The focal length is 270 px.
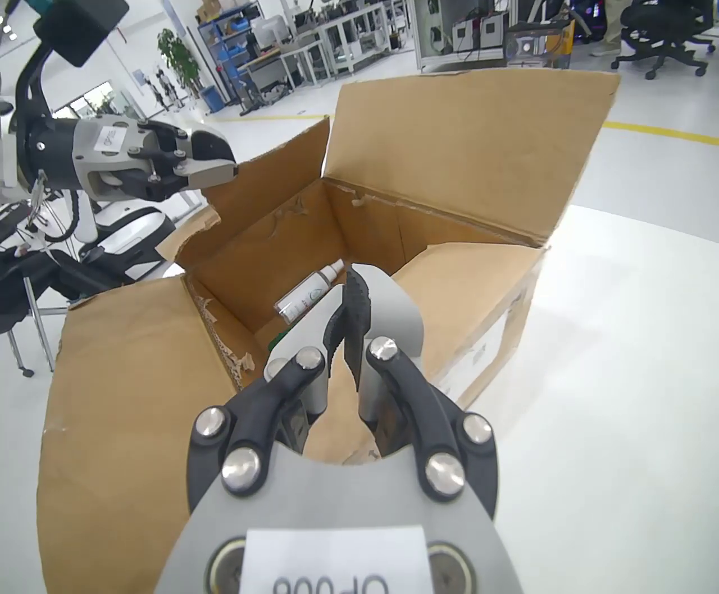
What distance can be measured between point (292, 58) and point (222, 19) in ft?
4.479

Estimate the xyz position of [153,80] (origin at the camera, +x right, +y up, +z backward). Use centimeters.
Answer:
(-366.3, 382.1, -468.5)

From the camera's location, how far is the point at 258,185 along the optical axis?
316 mm

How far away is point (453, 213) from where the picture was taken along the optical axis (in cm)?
24.3

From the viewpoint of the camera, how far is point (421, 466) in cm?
5.7

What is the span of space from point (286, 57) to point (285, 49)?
10.4 centimetres

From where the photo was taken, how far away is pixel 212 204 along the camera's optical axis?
29.0cm

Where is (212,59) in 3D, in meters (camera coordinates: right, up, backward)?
(-2.339, 3.824, -4.320)

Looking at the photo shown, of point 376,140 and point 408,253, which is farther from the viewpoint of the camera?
point 408,253

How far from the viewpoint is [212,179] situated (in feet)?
0.818

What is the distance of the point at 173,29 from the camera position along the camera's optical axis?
4.228m

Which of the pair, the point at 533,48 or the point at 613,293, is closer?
the point at 613,293

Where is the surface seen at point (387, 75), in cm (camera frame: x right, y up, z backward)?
(49.4, 276.8, -342.1)

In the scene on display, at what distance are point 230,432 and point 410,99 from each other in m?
0.313

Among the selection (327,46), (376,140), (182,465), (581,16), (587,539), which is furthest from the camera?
(327,46)

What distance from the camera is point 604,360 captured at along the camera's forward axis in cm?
26.4

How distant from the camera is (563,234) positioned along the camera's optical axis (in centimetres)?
37.7

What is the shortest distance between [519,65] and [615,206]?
1.743m

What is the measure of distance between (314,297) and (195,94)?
6.180 metres

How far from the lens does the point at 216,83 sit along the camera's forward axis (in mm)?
4553

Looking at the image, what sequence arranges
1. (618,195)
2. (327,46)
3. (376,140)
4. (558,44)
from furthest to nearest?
(327,46), (558,44), (618,195), (376,140)

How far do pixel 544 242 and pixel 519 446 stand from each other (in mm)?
193

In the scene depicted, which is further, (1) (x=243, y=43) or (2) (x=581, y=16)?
(1) (x=243, y=43)
